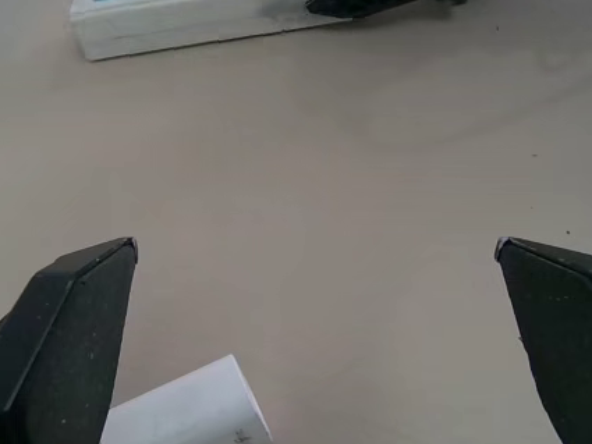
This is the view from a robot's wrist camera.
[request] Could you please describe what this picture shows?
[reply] Two dark gripper fingers are open over a plain beige surface, with a white object near the bottom, and a white box-like item and a black object partly visible at the top.
[request] What's the range from the camera to the point at [183, 429] in meters?
[reply] 0.157 m, roughly.
[request] What's the depth to the surface at [567, 377] in meters?
[reply] Its depth is about 0.083 m.
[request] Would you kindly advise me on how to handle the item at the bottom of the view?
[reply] Please line the gripper up with its sides and close gently so that it isn't squashed or knocked away.
[request] If you measured straight from the surface at [567, 377] to the point at [183, 429] with a ruler, what would you get in meters?
[reply] Estimated: 0.110 m.
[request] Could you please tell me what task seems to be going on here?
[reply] Possibly reaching to pick something up.
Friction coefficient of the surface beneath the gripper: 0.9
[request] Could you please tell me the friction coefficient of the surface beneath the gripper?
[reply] The friction coefficient of that surface is 0.9.
